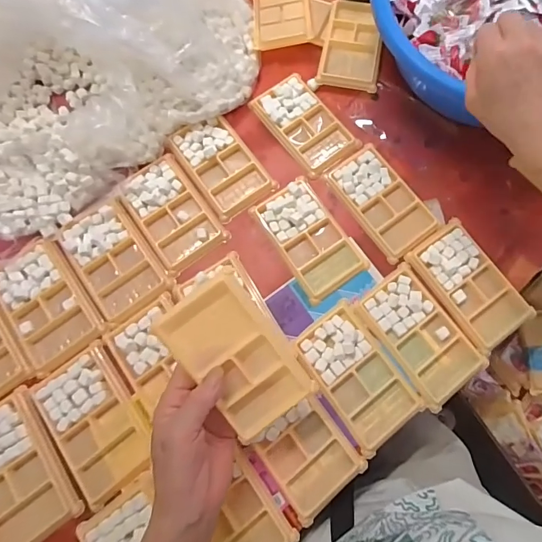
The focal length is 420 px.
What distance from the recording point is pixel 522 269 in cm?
46.3

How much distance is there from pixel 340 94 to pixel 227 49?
0.159 metres

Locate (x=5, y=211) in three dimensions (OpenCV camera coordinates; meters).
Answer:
(-0.301, -0.073, 0.531)

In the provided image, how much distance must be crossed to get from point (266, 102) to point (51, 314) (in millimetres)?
350

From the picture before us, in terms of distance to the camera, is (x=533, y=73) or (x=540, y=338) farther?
(x=540, y=338)

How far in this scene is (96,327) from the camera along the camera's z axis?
499 mm

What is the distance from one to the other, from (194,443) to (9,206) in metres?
0.367

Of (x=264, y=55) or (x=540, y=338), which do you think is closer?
(x=264, y=55)

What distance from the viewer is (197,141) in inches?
20.91

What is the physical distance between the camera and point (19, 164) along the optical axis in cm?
54.5

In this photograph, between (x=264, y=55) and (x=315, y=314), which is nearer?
(x=315, y=314)

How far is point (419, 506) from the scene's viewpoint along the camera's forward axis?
41.7 cm

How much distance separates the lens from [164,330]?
37.4 cm

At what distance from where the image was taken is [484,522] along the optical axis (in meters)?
0.314

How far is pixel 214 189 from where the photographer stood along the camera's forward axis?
518mm

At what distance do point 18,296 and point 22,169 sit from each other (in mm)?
155

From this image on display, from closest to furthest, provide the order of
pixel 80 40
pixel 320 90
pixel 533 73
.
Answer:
pixel 533 73
pixel 80 40
pixel 320 90

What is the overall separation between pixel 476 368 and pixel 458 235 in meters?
0.147

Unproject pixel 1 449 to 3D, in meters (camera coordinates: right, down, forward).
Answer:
(-0.257, 0.168, 0.483)

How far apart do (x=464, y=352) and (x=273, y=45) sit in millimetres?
454

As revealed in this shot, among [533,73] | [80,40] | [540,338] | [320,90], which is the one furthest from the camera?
[540,338]

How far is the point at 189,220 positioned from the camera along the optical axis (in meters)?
0.512

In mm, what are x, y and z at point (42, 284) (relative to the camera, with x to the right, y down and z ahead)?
(-248, 9, 515)
